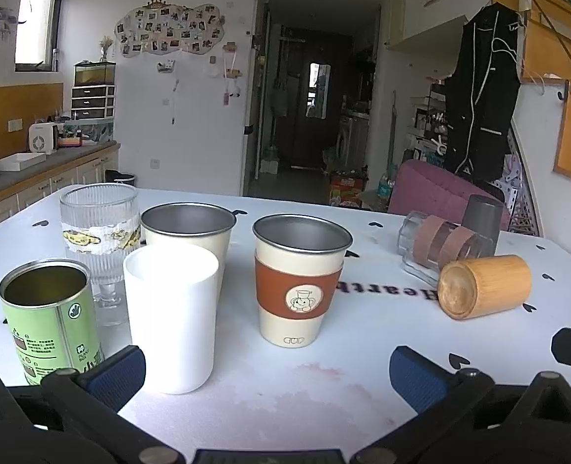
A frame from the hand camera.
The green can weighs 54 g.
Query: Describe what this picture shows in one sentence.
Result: Several cups and cylindrical containers are spread out on a white table with dark leaf-like marks, in a room with an open doorway behind, seen past a black and blue gripper.
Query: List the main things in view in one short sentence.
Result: There is a green can, a clear glass, a white cylinder, two cream cups, a wooden cylinder, a banded glass lying down, a dark grey cup and a table.
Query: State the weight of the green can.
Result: 54 g
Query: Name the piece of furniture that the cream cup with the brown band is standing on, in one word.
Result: Table
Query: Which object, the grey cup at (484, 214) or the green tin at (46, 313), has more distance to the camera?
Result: the grey cup
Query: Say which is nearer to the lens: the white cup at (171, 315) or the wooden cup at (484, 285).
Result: the white cup
